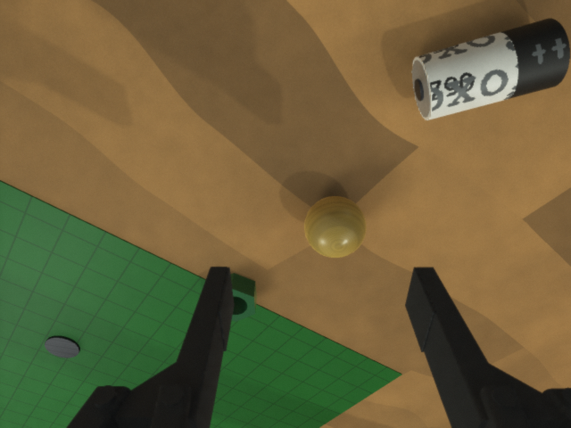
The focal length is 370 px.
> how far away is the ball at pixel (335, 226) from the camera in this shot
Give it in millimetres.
175
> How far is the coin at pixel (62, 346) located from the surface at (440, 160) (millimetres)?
280
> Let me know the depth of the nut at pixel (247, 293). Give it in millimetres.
221
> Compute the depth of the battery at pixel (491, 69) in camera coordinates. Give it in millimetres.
138
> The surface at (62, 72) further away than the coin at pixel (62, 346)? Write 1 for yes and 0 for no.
0
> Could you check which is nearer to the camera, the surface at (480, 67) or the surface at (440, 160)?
surface at (480, 67)
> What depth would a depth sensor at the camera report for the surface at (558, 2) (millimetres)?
148
